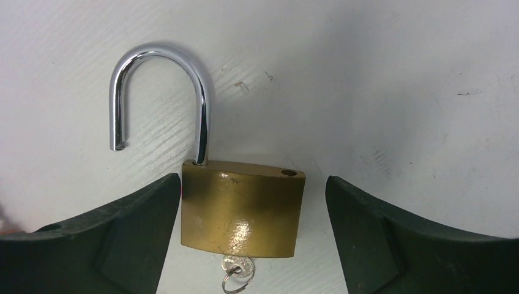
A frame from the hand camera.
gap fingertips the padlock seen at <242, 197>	0.014 meters
